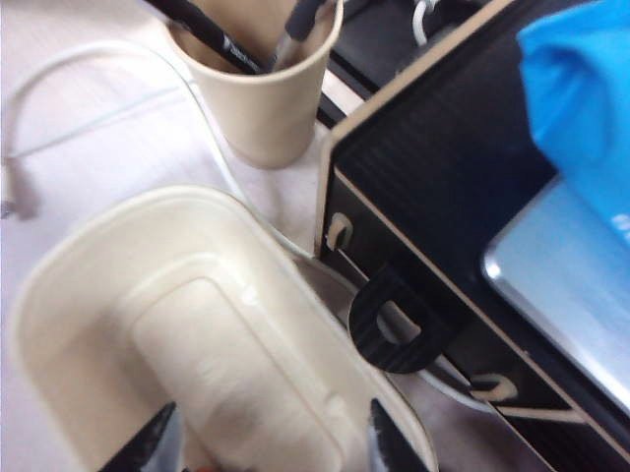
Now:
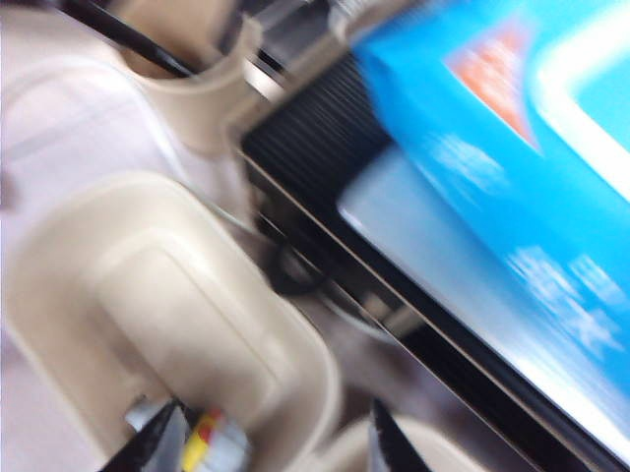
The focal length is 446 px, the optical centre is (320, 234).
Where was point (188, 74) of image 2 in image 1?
[257, 71]
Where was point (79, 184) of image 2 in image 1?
[111, 193]
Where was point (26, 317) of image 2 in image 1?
[43, 364]
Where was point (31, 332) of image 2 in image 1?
[50, 385]
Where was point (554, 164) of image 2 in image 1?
out of view
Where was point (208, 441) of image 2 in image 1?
out of view
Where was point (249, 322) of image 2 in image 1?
[311, 376]
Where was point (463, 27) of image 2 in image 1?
out of view
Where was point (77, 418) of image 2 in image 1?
out of view
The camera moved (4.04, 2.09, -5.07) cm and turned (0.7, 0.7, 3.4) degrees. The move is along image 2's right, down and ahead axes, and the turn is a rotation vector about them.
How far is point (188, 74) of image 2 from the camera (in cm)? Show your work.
In image 1: (257, 71)
Lens distortion: small
Without the rotation = (257, 71) rotated by (-0.7, -0.7, -3.4) degrees = (242, 81)
Shift in x = 242 - 188 = 54 px
Pixels from centre = 242 - 320 = -78 px
Depth = (focal length * move right - pixels from centre * move ahead) / shift = (446 * 4.04 - (-78) * (-5.07)) / 54 = (1801.84 - 395.46) / 54 = 1406.38 / 54 = 26.0 cm
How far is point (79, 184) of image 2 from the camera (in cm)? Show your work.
In image 1: (111, 193)
Lens distortion: small
Without the rotation = (111, 193) rotated by (-0.7, -0.7, -3.4) degrees = (103, 211)
Shift in y = 211 - 184 = 27 px
Pixels from centre = 211 - 234 = -23 px
Depth = (focal length * move down - pixels from centre * move ahead) / shift = (446 * 2.09 - (-23) * (-5.07)) / 27 = (932.14 - 116.61) / 27 = 815.53 / 27 = 30.2 cm
